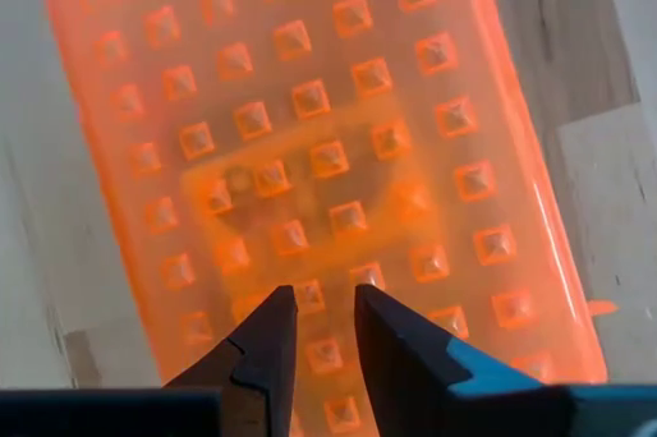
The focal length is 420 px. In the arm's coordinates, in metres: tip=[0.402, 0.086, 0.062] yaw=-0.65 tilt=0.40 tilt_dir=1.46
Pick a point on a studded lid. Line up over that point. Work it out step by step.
Studded lid: at (315, 261)
Going straight down, the gripper lands at: (336, 294)
Error right in the picture ≈ -0.006 m
Error up in the picture ≈ 0.009 m
Picture right, in the arm's axes = (cos(yaw), sin(yaw)) = (cos(-0.65), sin(-0.65)) = (0.796, -0.605)
Picture up, in the arm's axes = (-sin(yaw), cos(yaw)) = (0.605, 0.796)
Move = error right × picture right + error up × picture up = -0.006 × (0.796, -0.605) + 0.009 × (0.605, 0.796) = (0.001, 0.011) m
Goal = tip + move = (0.402, 0.086) + (0.001, 0.011) = (0.403, 0.097) m
Distance to move = √(0.001² + 0.011²) = 0.011 m
Lined up before the move (within 0.02 m)? 0.011 < 0.02, so yes
